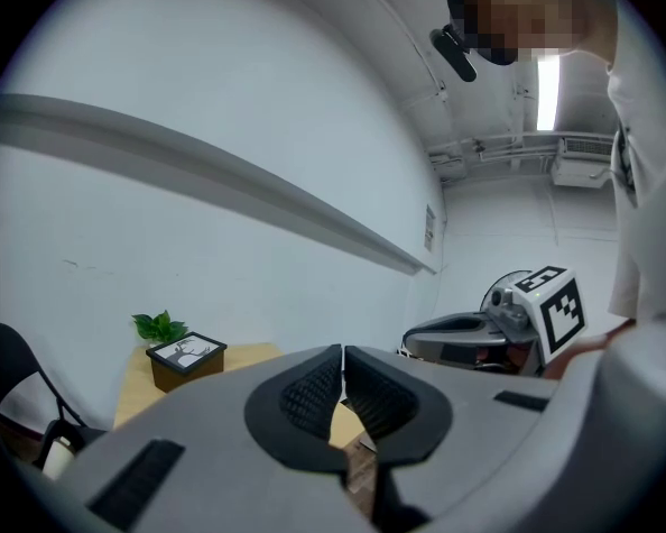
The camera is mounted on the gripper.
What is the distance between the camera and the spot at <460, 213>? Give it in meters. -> 2.395 meters
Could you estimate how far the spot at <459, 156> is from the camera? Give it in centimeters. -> 181.3 centimeters
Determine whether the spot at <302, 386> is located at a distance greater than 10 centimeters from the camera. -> no
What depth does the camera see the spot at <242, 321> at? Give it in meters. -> 0.729 meters
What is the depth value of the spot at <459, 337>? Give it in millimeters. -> 136 millimeters
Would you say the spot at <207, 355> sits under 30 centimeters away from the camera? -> no
